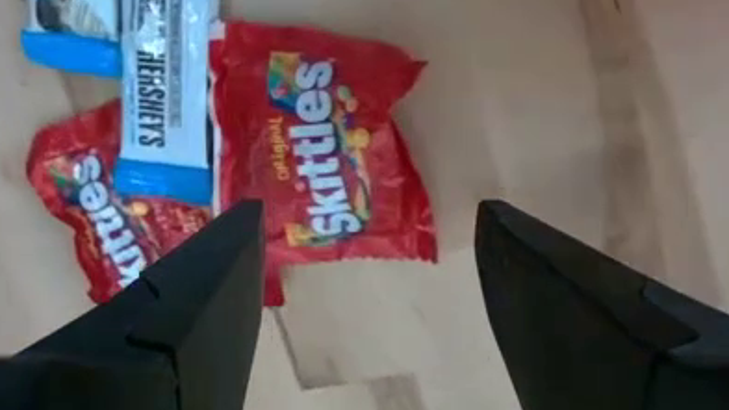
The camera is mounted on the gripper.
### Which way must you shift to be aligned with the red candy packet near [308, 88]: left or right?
left

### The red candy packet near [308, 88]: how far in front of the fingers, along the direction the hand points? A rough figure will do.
7 cm

